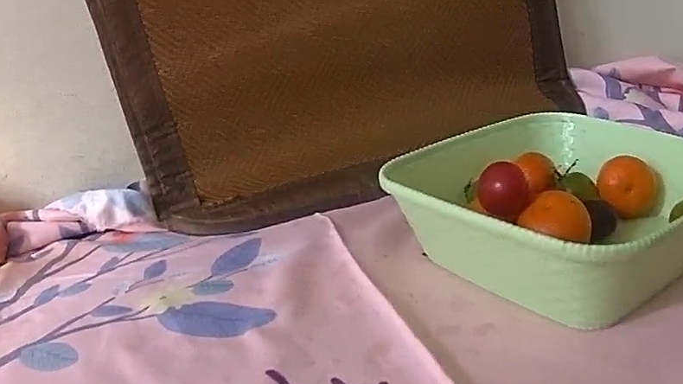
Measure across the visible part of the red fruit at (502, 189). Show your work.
Physical size ≈ 2.9 cm
Edges: (482, 172), (524, 207)
Size in pixels = √((524 - 482)² + (207 - 172)²) = 55 px
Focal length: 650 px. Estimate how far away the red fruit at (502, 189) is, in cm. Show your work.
Depth = focal length · physical size / size in pixels = 650 · 2.9 / 55 = 34.3 cm
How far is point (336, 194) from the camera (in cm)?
47.1
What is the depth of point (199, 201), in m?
0.495
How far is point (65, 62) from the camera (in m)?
0.463
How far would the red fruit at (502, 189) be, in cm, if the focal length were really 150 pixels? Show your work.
Depth = focal length · physical size / size in pixels = 150 · 2.9 / 55 = 7.9 cm
